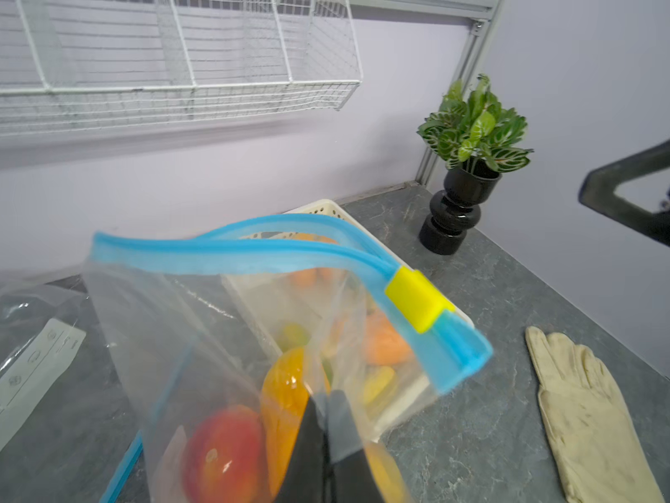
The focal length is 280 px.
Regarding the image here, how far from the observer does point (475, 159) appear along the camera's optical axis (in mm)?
523

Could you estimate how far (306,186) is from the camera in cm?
67.1

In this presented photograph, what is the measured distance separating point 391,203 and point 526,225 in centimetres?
31.4

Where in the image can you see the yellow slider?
(416, 304)

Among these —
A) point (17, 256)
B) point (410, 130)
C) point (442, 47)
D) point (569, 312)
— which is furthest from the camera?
point (410, 130)

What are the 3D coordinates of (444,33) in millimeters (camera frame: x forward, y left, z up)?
(627, -239, 448)

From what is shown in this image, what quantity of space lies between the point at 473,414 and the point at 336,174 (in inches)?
20.73

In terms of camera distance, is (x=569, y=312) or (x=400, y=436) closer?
(x=400, y=436)

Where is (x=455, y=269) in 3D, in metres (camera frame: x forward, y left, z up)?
(0.619, -0.257, -0.036)

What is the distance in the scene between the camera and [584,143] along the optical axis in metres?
0.572

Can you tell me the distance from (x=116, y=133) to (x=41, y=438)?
1.242 feet

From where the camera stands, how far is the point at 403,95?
0.672m

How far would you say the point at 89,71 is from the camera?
339 mm

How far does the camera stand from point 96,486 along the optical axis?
28.9cm

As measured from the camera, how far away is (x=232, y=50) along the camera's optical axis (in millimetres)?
415

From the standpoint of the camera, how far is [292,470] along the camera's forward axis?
0.064m

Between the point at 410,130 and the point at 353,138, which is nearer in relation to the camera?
the point at 353,138

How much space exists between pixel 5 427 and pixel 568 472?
67.8 centimetres

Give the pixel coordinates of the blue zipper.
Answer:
[263,252]
